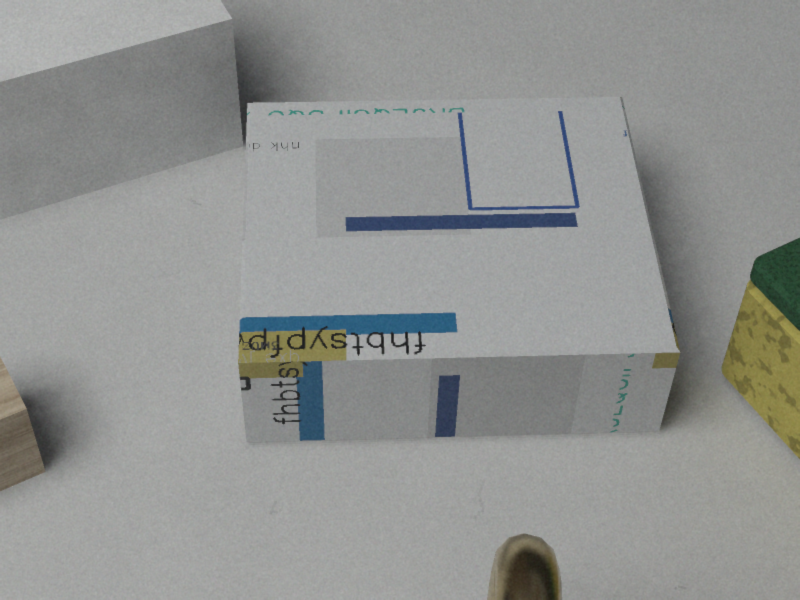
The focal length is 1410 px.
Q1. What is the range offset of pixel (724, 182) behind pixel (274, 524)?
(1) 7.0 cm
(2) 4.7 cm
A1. 1

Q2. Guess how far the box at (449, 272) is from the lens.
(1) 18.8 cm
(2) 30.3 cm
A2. 2

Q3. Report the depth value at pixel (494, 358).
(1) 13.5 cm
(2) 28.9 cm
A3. 2

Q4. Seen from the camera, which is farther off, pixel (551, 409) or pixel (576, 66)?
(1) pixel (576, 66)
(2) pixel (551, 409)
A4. 1

